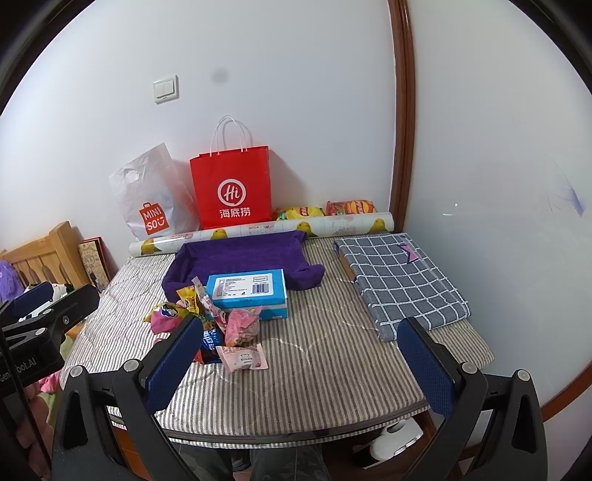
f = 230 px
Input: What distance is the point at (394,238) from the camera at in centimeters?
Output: 62
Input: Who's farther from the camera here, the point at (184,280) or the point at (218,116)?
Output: point at (218,116)
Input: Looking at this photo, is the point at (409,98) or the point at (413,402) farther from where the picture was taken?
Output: point at (409,98)
